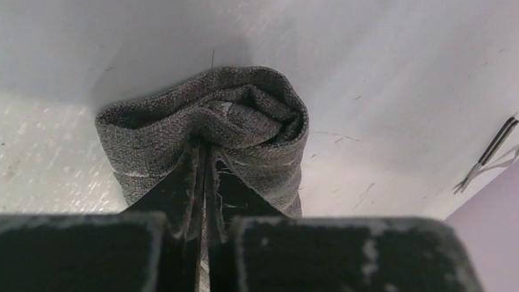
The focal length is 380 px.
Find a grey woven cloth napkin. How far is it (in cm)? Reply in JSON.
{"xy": [237, 107], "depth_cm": 14.3}
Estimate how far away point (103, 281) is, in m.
0.030
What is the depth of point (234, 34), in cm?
13.3
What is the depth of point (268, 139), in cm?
14.2
